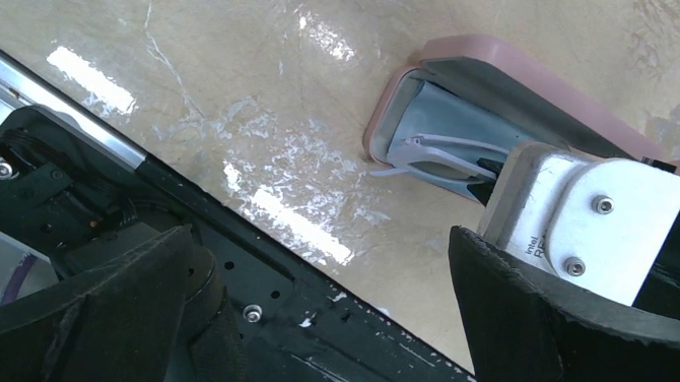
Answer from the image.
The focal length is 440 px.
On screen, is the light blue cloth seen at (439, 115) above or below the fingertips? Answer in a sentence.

In the picture, the light blue cloth seen at (439, 115) is above the fingertips.

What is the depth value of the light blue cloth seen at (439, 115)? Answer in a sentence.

Relative to the camera, the light blue cloth seen at (439, 115) sits at a depth of 295 millimetres.

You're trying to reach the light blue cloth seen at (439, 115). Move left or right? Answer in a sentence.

From the hand's current position, the light blue cloth seen at (439, 115) is to the right.

